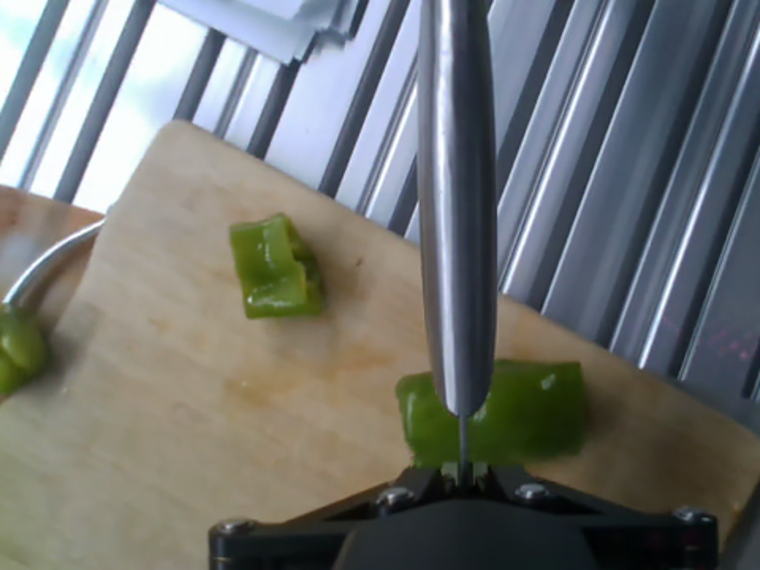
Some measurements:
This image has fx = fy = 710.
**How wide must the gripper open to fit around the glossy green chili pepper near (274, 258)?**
36mm.

